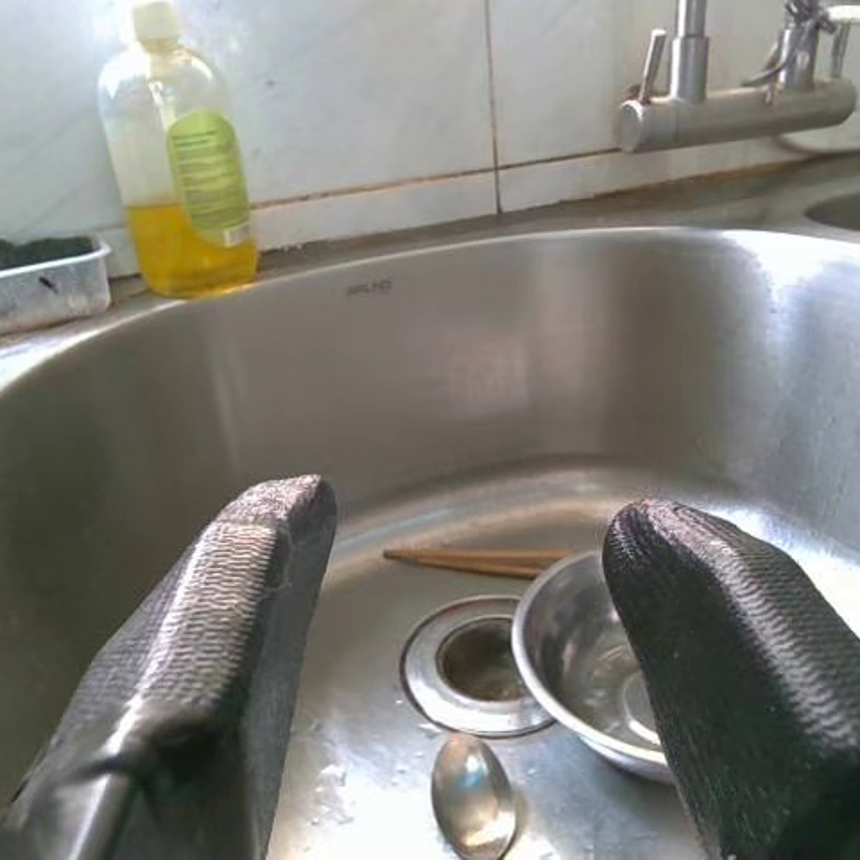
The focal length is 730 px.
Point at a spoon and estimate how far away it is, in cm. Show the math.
Pixel: (473, 792)
Edges: (436, 817), (509, 780)
Size in pixels = √((509 − 436)² + (817 − 780)²) = 82 px
Real size ≈ 3.6 cm
Distance = focal length × real size ÷ size in pixels = 730 × 3.6 ÷ 82 = 32.0 cm
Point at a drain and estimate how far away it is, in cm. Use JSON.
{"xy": [477, 665], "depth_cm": 41.1}
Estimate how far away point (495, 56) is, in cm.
48.3
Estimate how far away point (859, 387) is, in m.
0.384
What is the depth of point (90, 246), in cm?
42.5
